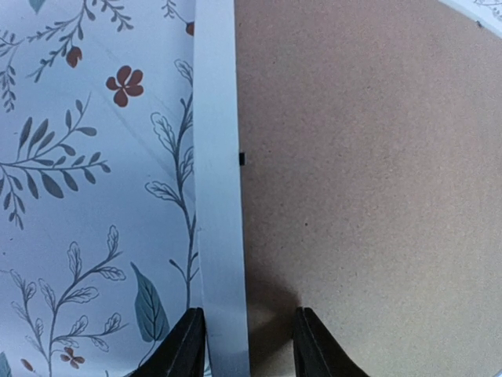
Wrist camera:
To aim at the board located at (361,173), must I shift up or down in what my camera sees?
I'd say up.
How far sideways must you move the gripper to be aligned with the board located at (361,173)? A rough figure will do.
Probably 2 in right.
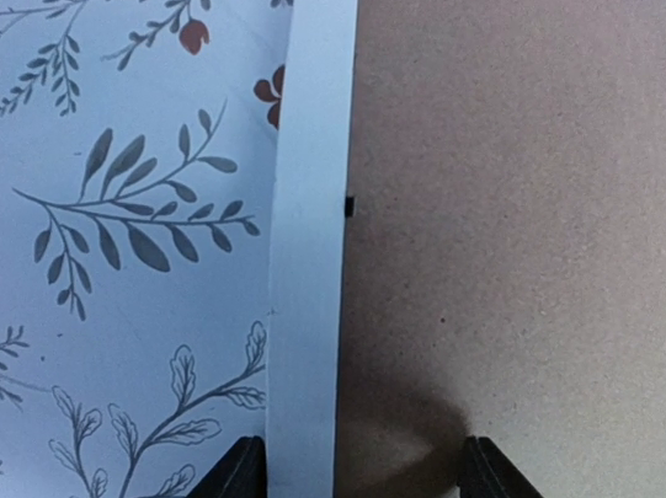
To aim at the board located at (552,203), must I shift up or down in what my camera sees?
I'd say up.
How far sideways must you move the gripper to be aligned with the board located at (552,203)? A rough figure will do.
Probably 2 in right.
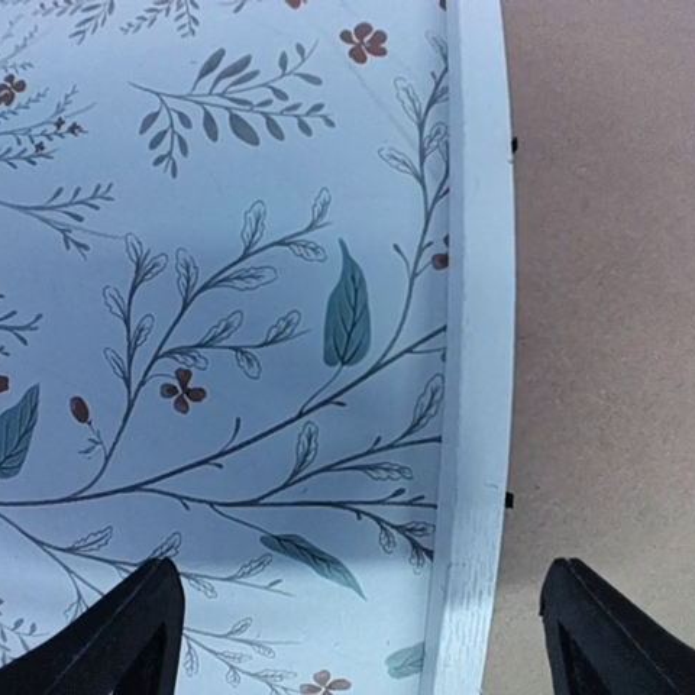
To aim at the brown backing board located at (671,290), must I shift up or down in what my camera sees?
I'd say up.
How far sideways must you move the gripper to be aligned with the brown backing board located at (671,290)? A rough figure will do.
Probably 4 in right.
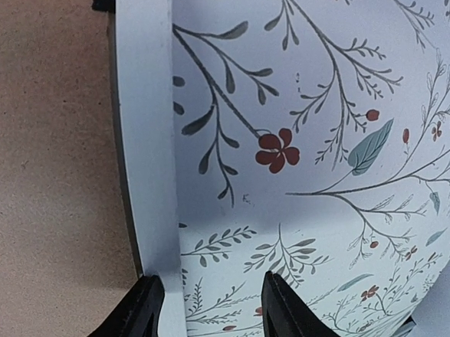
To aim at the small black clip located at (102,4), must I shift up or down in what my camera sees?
I'd say up.
